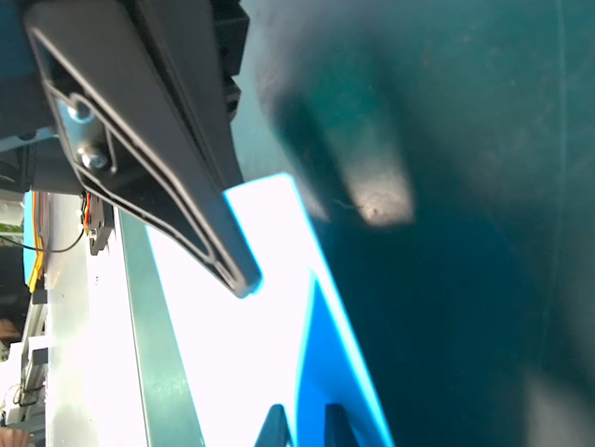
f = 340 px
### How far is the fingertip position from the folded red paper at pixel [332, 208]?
This photo doesn't show any folded red paper.

